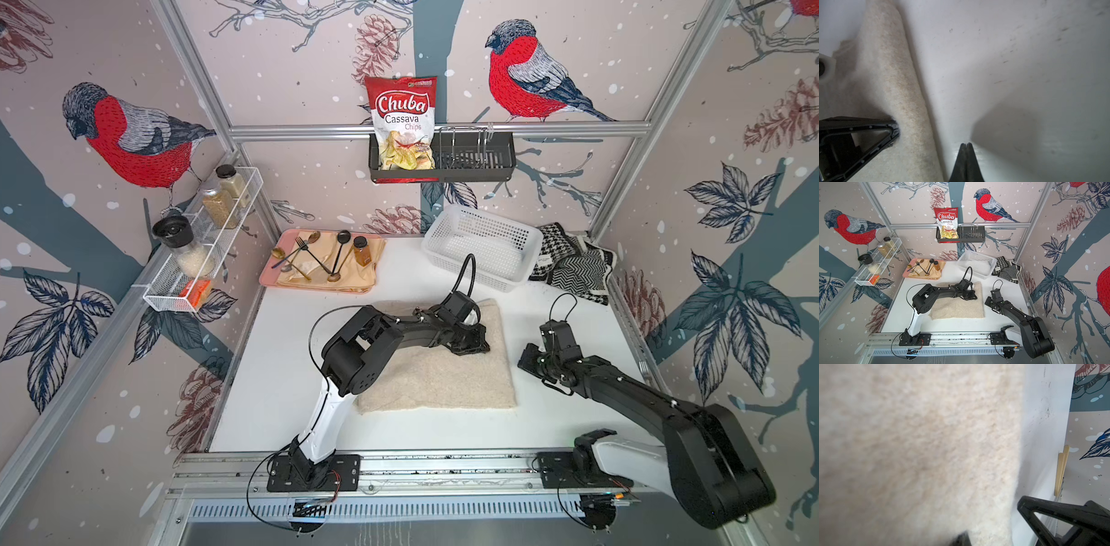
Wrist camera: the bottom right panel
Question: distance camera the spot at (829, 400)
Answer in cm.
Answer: approximately 4.0 cm

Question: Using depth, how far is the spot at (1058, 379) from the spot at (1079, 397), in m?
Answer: approximately 0.249 m

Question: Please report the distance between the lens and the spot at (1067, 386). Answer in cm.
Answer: approximately 29.7 cm

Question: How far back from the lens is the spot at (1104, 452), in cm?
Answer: approximately 42.4 cm

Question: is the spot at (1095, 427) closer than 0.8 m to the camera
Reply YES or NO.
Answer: YES

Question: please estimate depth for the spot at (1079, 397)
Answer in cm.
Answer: approximately 41.5 cm

